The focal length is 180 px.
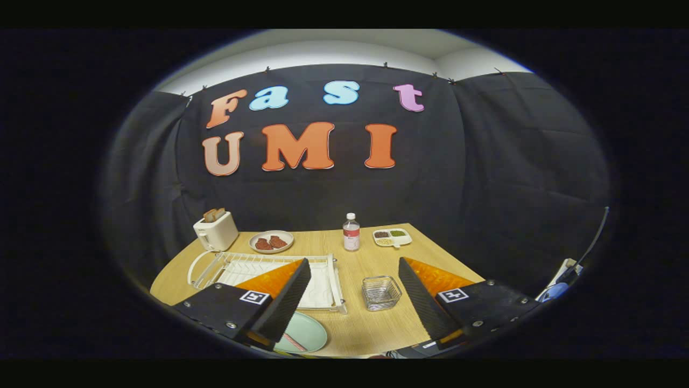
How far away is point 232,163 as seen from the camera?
2.408ft

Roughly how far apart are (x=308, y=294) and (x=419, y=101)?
1.06 m

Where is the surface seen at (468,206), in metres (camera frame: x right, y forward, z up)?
(0.715, 0.894, -0.039)

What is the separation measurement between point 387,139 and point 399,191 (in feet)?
1.01

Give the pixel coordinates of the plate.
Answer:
(304, 334)

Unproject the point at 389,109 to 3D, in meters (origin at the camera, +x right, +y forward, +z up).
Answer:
(0.194, 0.738, 0.511)

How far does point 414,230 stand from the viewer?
2.731 feet

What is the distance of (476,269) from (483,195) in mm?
537

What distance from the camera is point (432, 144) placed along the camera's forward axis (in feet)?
2.67

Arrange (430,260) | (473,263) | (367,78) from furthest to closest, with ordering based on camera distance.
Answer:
1. (473,263)
2. (367,78)
3. (430,260)

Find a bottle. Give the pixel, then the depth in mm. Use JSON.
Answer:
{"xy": [351, 231], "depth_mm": 622}

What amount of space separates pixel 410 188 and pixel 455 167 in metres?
0.32

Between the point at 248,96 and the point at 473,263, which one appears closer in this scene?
the point at 248,96

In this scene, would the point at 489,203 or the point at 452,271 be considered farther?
the point at 489,203

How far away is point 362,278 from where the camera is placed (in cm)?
49.3

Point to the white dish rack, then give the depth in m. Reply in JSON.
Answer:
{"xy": [267, 265], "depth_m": 0.527}

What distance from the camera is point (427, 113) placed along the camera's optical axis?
2.488 ft

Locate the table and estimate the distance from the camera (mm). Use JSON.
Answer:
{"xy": [371, 253], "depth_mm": 639}

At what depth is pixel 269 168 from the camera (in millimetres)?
770

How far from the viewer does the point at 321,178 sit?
2.681 ft

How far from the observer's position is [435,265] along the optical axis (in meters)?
0.52

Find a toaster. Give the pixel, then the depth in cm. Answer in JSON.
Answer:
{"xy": [215, 230], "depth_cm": 53.4}

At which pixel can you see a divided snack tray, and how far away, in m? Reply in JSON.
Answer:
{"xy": [392, 237], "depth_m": 0.744}
